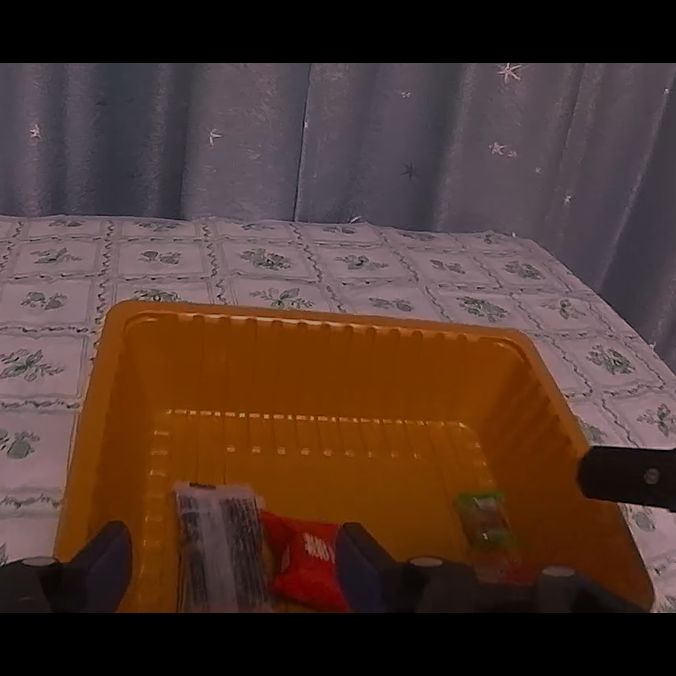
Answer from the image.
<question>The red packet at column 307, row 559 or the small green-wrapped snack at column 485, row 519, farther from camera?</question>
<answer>The small green-wrapped snack</answer>
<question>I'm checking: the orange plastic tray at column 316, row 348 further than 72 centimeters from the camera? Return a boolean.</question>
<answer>False</answer>
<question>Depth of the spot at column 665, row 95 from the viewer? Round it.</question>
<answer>79 centimeters</answer>
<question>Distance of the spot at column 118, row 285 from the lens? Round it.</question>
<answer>49 centimeters</answer>
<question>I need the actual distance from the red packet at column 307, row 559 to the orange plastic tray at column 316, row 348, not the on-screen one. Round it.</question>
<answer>14 centimeters</answer>
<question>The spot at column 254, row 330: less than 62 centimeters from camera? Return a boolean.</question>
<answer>True</answer>
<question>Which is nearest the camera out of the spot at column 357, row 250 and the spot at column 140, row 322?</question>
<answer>The spot at column 140, row 322</answer>
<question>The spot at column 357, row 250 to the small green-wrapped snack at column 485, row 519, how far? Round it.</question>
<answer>37 centimeters</answer>
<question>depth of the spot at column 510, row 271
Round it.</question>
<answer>68 centimeters</answer>
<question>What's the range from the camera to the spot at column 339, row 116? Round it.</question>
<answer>67 centimeters</answer>
